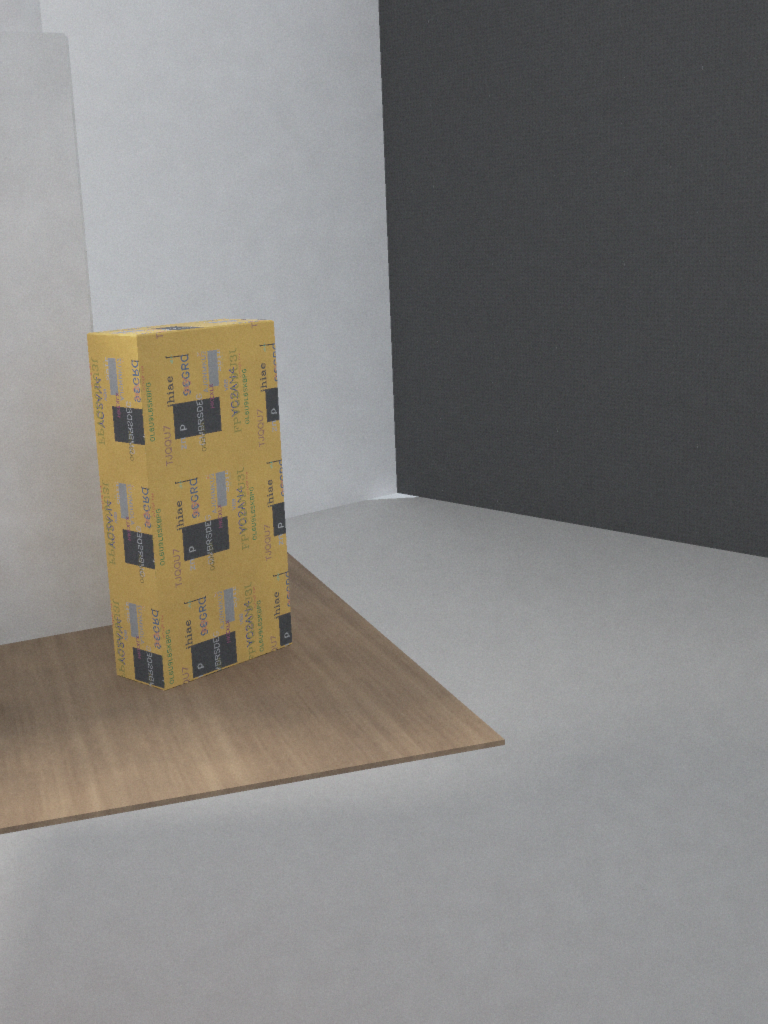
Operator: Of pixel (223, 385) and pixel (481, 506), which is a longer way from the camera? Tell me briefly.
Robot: Pixel (481, 506).
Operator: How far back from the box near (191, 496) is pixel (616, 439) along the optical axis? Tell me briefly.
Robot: Looks like 4.02 meters.
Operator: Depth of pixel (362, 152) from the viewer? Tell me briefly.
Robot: Somewhere near 5.18 meters.
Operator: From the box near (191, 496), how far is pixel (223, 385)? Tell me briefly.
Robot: Approximately 0.06 meters.
